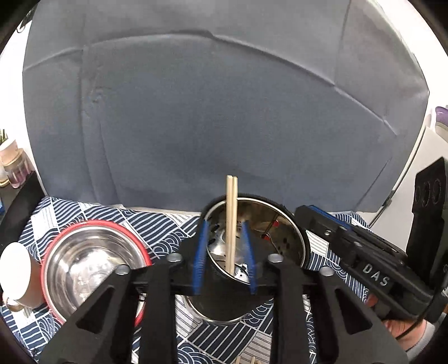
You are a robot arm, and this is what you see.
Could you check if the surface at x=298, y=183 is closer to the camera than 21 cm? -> No.
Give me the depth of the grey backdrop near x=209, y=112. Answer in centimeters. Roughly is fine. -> ~23 cm.
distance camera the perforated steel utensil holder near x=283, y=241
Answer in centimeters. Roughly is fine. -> ~18 cm.
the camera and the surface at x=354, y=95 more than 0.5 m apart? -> No.
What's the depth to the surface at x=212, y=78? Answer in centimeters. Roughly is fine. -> ~20 cm.
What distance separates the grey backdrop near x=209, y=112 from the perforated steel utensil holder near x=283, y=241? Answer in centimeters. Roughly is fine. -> ~19 cm.
